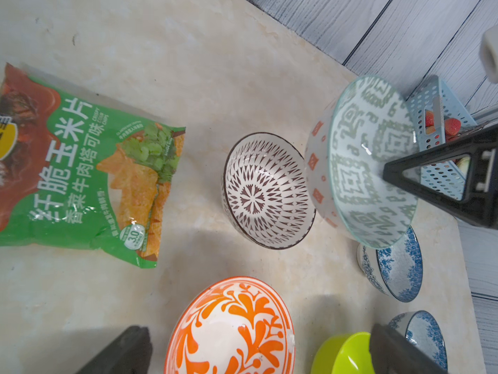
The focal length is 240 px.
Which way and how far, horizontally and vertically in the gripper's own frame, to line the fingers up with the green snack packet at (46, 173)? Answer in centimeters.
You'd move 14 centimeters left and 3 centimeters up.
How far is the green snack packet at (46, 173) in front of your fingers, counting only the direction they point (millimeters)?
Estimated 87 millimeters.
